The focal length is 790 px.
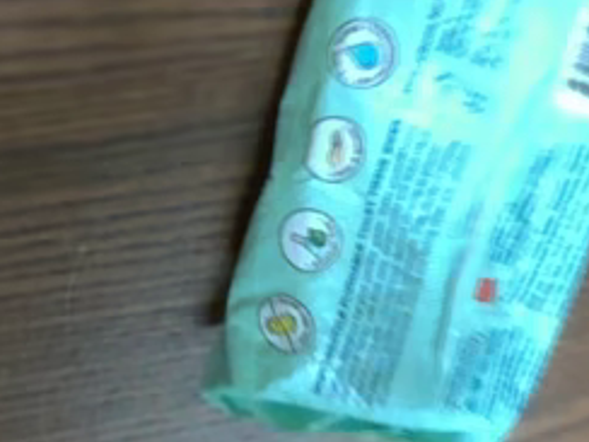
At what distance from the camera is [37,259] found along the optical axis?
185 millimetres

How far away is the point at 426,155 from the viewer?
15.8 cm

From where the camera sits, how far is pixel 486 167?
16.0 centimetres

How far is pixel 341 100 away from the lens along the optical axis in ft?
0.500

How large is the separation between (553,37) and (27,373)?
14.1 cm

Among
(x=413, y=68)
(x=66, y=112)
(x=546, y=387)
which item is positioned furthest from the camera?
(x=546, y=387)

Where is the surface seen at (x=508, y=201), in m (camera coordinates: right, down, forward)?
(0.045, -0.004, 0.162)

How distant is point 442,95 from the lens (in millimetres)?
153

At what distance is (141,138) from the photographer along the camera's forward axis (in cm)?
17.7

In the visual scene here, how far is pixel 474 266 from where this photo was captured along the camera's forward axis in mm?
167

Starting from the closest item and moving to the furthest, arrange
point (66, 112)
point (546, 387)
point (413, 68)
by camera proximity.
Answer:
point (413, 68)
point (66, 112)
point (546, 387)

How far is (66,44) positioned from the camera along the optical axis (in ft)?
0.557

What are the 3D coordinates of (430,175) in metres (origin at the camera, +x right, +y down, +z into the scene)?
(0.028, -0.009, 0.160)

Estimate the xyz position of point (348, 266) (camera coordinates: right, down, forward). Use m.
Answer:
(0.012, 0.009, 0.161)

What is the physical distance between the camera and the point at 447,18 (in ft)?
0.486

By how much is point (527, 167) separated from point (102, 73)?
0.090m

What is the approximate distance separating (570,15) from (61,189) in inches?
4.43

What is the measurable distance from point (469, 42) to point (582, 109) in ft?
0.096

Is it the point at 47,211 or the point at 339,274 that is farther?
the point at 47,211

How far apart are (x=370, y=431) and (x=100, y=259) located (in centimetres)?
7.3

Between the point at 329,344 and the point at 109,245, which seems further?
the point at 109,245

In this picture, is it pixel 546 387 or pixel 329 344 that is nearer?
pixel 329 344

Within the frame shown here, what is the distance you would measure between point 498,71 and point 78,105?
0.285 feet
